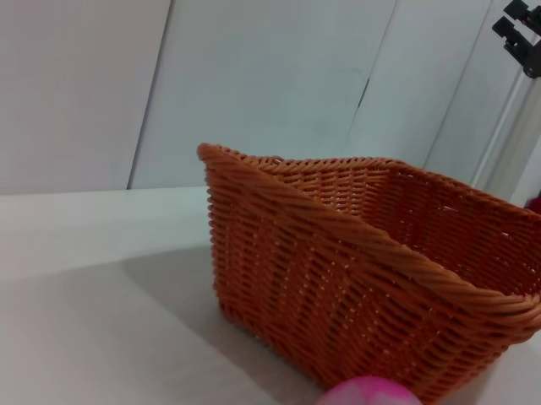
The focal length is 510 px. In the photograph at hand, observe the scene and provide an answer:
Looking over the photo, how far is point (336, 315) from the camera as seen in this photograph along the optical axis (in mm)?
270

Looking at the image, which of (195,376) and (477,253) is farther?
(477,253)

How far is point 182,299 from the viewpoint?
1.131ft

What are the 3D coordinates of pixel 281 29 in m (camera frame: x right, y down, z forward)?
(0.017, -0.188, 0.556)

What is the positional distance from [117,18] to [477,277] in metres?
0.373

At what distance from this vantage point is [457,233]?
18.50 inches

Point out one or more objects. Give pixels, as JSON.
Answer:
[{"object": "black fixture", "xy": [523, 35]}]

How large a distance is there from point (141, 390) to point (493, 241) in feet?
1.083

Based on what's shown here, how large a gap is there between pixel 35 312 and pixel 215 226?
110 mm

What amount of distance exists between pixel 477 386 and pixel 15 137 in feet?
1.247

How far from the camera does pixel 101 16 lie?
1.278ft

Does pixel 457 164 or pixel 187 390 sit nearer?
pixel 187 390

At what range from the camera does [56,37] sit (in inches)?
14.54

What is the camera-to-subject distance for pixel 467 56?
40.69 inches

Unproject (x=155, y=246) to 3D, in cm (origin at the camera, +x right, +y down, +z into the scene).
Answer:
(-8.6, 3.3, 40.2)

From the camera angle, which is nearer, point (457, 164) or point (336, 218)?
point (336, 218)

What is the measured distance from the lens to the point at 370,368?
0.869 feet

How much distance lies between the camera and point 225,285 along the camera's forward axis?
1.078ft
